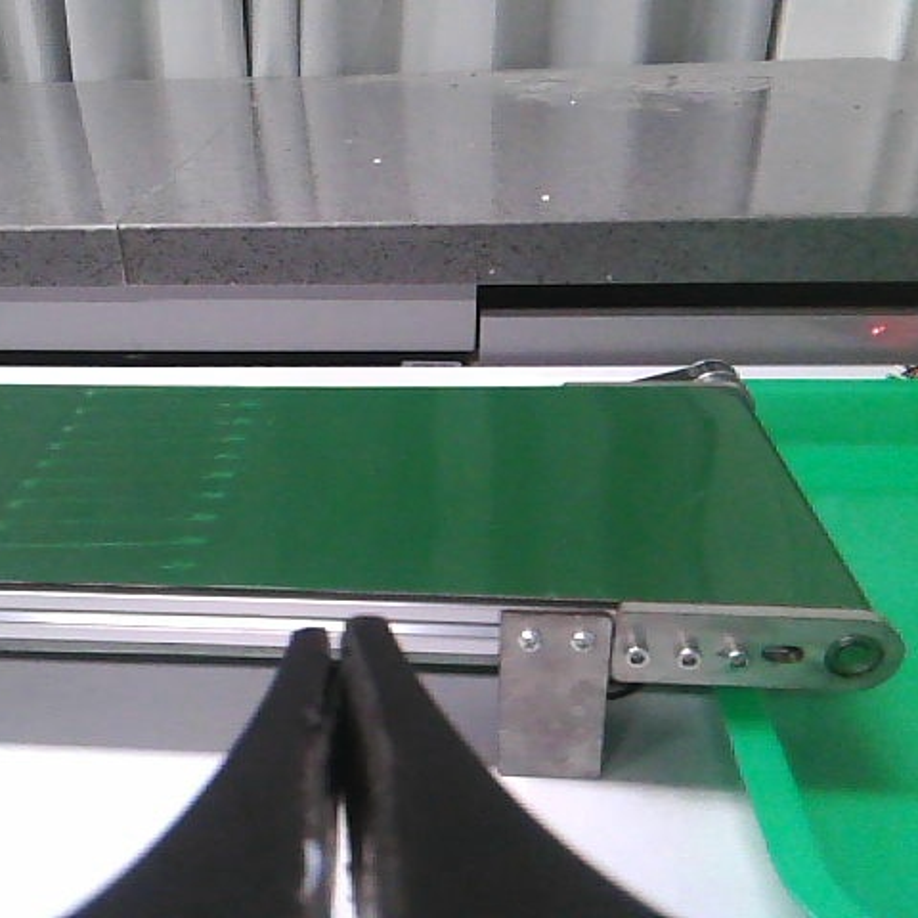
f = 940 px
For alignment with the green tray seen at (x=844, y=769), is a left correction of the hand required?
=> No
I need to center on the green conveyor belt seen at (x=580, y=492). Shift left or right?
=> right
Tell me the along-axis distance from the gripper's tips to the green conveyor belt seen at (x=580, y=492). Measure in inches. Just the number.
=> 8.5
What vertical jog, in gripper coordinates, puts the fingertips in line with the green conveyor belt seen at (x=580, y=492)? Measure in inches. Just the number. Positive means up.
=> -2.7
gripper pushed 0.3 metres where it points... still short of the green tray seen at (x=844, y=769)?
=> No
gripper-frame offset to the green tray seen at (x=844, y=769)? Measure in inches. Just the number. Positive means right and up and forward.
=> (6.5, -5.5, 6.2)
